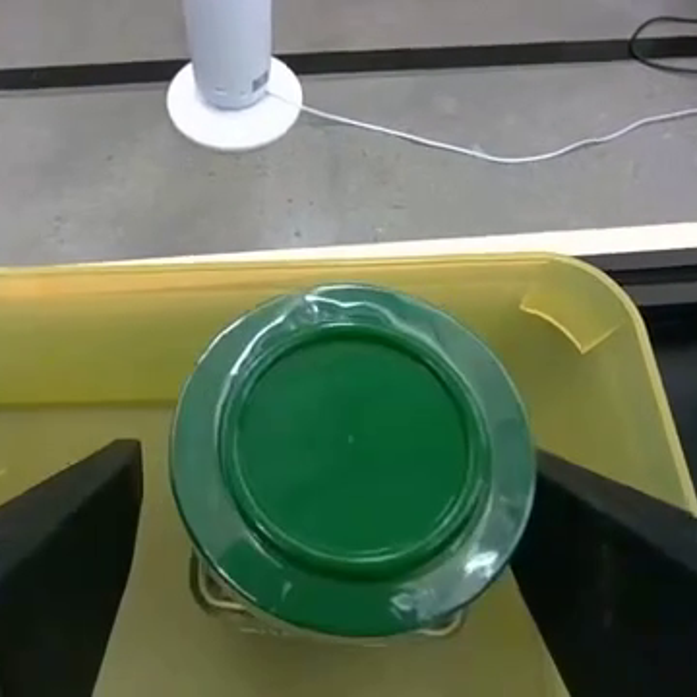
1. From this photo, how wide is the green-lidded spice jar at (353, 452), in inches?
about 1.8 in
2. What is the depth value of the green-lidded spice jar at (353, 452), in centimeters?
about 7.7 cm
